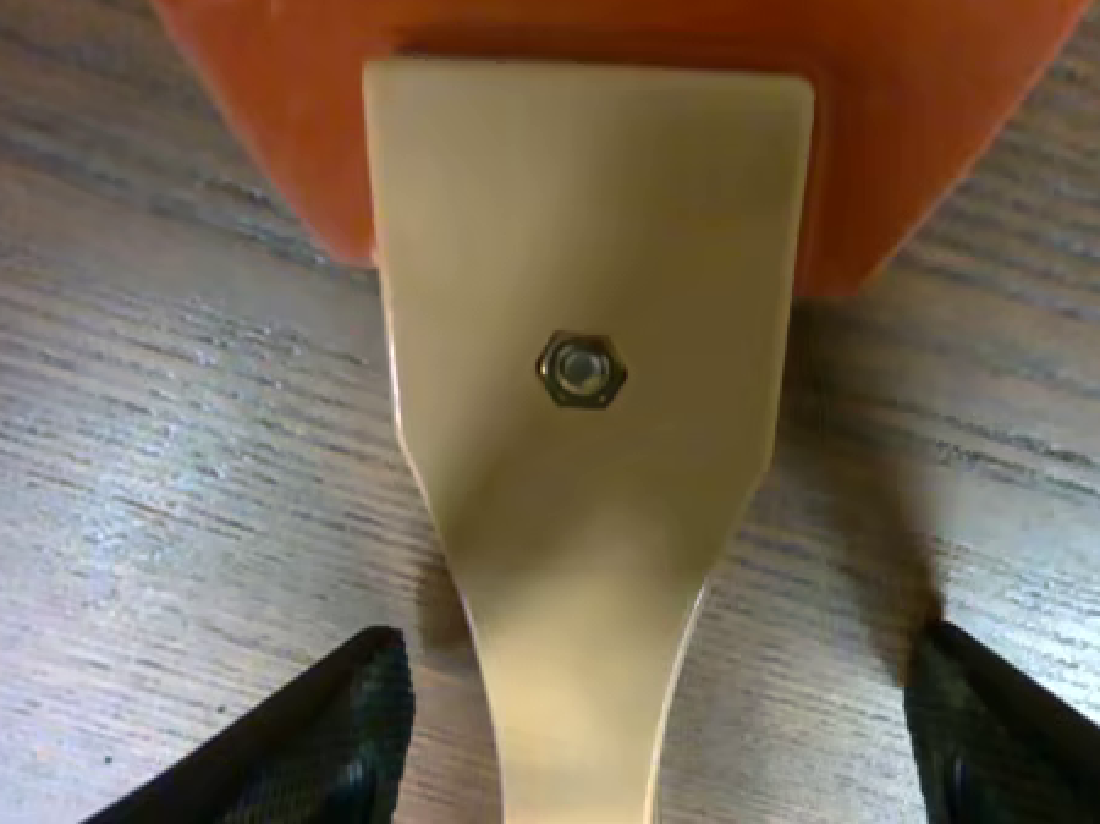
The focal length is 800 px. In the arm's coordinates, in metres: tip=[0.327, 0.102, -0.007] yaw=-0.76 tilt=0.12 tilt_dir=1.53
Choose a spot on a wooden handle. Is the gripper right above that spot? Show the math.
Wooden handle: at (590, 187)
Where the gripper would land: (657, 666)
Gap right in the picture ~ -0.003 m
Gap up in the picture ~ 0.057 m
Picture right, in the arm's axes = (cos(yaw), sin(yaw)) = (cos(-0.76), sin(-0.76)) = (0.725, -0.689)
Picture up, in the arm's axes = (-sin(yaw), cos(yaw)) = (0.689, 0.725)
Move = gap right * picture right + gap up * picture up = -0.003 * (0.725, -0.689) + 0.057 * (0.689, 0.725) = (0.037, 0.043) m
New position = tip + move = (0.327, 0.102) + (0.037, 0.043) = (0.364, 0.145) m
Length of the move = sqrt(0.037**2 + 0.043**2) = 0.057 m
Lined up (within 0.02 m)? 0.057 >= 0.02, so no
